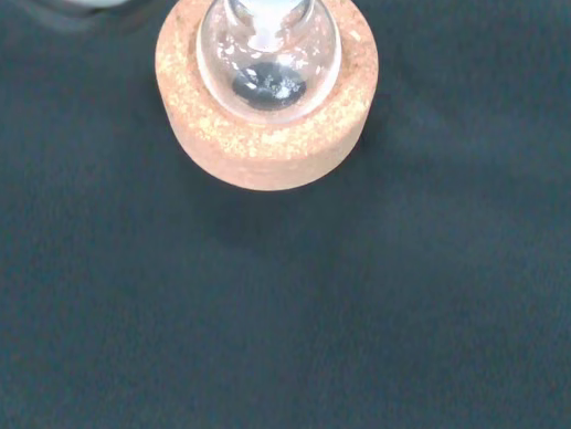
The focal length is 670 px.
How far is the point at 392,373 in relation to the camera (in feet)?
0.77

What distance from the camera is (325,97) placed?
23.3 centimetres

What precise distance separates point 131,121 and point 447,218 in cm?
12.6

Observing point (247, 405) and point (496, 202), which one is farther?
point (496, 202)

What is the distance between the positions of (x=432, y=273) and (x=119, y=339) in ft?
0.37

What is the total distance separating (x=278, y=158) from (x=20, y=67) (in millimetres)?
112

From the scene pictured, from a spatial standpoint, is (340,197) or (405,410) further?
(340,197)

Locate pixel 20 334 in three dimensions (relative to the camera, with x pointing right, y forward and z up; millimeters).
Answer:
(-90, 235, -41)

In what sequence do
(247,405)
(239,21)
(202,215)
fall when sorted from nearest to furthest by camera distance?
(239,21)
(247,405)
(202,215)

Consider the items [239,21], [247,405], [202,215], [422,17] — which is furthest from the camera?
[422,17]

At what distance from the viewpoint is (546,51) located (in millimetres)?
277

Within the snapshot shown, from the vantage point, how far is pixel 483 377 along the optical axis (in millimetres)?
236

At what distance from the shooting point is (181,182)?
254 mm

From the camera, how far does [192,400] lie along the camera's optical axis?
23.0 cm

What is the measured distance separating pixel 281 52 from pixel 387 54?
72mm

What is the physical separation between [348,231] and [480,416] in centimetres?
7.9

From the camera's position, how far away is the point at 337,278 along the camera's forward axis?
9.64 inches

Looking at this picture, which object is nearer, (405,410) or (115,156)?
(405,410)

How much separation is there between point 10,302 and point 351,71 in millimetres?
143

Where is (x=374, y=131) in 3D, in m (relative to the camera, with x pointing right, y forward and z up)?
(0.035, 0.263, 0.033)

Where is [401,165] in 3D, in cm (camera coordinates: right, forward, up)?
(4.5, 25.9, 1.9)

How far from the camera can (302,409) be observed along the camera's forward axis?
0.756ft

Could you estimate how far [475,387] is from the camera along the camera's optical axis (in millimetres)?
235
